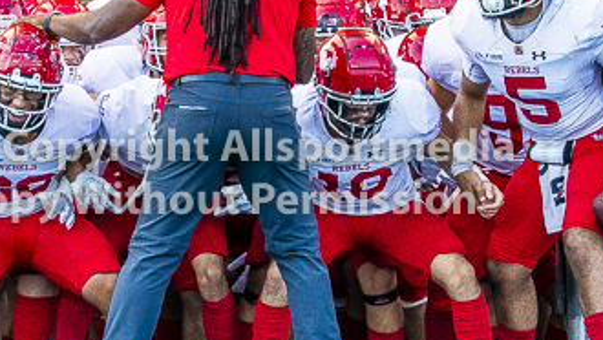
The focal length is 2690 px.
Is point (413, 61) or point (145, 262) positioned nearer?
point (145, 262)

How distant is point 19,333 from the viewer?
9947 millimetres

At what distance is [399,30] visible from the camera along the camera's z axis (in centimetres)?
1242

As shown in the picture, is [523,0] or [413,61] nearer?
[523,0]

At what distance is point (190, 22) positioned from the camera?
290 inches

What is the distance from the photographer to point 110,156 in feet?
33.5

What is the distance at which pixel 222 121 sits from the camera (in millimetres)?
7181

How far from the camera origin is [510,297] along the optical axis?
31.5 feet

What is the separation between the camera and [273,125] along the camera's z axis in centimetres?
727

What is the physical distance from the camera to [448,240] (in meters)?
9.64

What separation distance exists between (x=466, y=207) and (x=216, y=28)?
10.5 ft

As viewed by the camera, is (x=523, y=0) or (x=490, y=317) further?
(x=490, y=317)

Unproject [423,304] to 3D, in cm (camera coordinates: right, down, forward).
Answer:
(48, 54, 1073)

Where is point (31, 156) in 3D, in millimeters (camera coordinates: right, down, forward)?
(-965, -49, 9600)

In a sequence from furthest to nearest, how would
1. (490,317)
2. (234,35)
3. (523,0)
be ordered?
(490,317) > (523,0) > (234,35)

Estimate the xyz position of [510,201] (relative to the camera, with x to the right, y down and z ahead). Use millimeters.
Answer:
(740, 113, 9550)

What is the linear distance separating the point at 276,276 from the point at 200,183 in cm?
198

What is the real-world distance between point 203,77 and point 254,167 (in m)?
0.28

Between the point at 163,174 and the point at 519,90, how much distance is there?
2274mm

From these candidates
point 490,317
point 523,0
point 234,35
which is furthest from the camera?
point 490,317

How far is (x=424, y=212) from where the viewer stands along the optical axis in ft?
32.3

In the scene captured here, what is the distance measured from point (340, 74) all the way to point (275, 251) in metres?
1.59

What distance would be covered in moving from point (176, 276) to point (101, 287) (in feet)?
2.68
